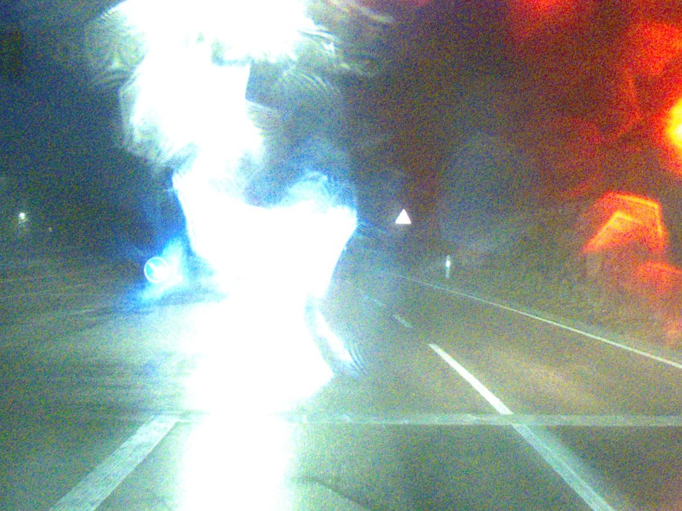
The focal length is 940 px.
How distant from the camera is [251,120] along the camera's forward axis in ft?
104

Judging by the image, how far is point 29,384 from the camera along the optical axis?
10257 mm

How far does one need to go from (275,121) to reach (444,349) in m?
19.0

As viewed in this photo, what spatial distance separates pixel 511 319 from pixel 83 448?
43.6ft

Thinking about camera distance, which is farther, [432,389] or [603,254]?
[603,254]

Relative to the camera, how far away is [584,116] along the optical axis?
34495 mm

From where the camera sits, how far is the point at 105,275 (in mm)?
23656

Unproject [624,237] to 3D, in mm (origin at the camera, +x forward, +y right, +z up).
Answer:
(19555, 5980, 365)

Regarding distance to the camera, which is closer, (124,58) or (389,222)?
(124,58)

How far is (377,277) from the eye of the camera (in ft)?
165

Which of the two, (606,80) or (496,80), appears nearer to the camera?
(606,80)

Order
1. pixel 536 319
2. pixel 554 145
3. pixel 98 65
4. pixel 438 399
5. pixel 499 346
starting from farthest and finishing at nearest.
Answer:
pixel 554 145
pixel 98 65
pixel 536 319
pixel 499 346
pixel 438 399

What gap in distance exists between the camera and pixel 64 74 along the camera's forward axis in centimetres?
2420

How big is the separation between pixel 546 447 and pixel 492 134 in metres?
36.1

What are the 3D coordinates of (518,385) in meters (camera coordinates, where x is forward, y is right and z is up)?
(10.46, 2.00, -1.39)

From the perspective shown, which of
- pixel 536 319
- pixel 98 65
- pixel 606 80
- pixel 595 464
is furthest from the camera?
pixel 606 80

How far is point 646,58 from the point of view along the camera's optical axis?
25.1 meters

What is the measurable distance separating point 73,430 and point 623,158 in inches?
1020

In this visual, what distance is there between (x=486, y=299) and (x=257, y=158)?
998 cm

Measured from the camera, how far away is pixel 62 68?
24.1m

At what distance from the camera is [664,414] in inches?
340

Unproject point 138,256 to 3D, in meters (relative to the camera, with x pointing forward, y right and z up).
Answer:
(23.82, -5.10, -0.02)

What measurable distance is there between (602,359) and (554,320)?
677cm
